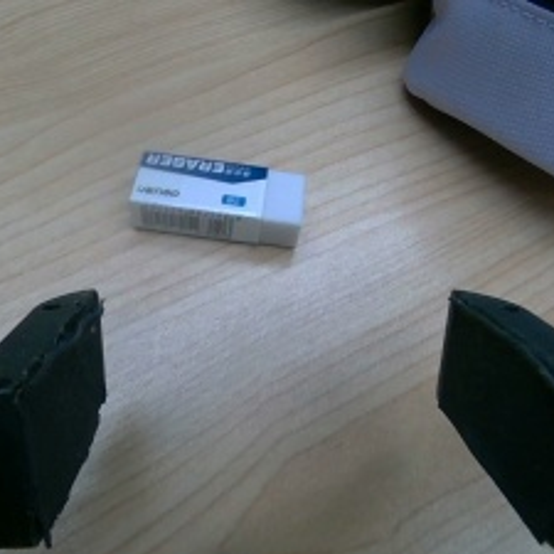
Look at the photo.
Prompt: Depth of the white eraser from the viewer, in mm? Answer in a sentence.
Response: The scene depth at the white eraser is 132mm.

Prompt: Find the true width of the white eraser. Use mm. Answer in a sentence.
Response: Width-wise, the white eraser comes in at 20mm.

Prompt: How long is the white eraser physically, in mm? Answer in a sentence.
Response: The actual length of the white eraser is close to 41mm.

